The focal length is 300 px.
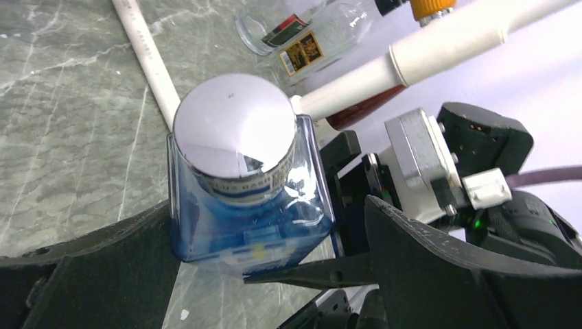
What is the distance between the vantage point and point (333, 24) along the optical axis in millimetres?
450

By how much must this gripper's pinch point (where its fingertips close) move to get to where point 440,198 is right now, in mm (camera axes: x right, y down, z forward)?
(88, 0, 10)

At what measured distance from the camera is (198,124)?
7.7cm

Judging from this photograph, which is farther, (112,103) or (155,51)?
(155,51)

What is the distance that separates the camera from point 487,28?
17.8 centimetres

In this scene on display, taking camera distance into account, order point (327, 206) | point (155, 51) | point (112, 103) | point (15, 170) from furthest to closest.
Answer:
point (155, 51) → point (112, 103) → point (15, 170) → point (327, 206)

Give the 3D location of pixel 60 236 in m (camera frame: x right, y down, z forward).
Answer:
(-0.190, 0.058, 0.242)

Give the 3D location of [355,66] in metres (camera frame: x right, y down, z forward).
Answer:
(0.151, -0.233, 0.688)

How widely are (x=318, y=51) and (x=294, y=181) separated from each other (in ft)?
1.348

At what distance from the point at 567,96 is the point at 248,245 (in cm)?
62.5

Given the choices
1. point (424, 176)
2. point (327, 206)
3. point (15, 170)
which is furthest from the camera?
point (15, 170)

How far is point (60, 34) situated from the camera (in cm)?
29.6

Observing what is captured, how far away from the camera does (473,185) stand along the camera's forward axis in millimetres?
156

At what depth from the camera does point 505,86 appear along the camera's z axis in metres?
0.531

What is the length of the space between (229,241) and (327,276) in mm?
134

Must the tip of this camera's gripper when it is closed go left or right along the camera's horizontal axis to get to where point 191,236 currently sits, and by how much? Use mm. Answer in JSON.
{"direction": "left", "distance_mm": 28}

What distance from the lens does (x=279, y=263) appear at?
0.181m

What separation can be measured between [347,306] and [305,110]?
39.7cm

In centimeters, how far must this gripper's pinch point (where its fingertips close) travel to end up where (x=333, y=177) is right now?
10.1

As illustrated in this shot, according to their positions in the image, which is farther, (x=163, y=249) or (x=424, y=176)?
(x=424, y=176)

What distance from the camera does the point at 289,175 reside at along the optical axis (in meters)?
0.109

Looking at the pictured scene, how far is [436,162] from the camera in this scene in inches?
6.19

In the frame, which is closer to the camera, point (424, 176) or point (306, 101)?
point (424, 176)

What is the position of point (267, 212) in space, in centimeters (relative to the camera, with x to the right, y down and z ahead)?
(-0.8, 1.6, 10.4)

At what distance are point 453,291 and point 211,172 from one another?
65 mm

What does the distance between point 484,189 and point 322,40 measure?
0.377 metres

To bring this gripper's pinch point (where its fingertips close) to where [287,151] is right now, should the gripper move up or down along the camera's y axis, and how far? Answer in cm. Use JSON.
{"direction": "up", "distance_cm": 2.1}
